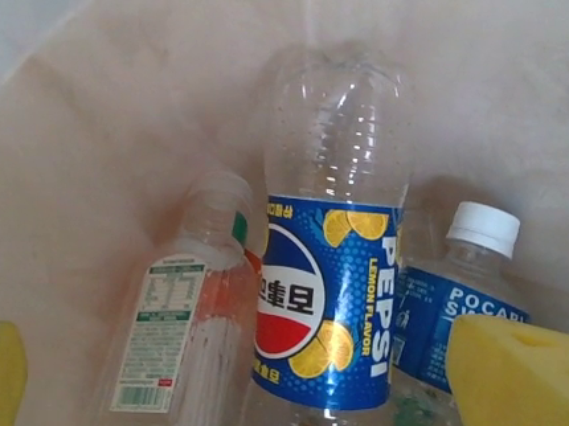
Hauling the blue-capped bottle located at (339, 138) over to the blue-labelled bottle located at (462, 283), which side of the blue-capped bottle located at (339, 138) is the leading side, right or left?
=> right
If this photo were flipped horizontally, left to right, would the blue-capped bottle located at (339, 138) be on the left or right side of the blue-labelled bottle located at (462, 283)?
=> right
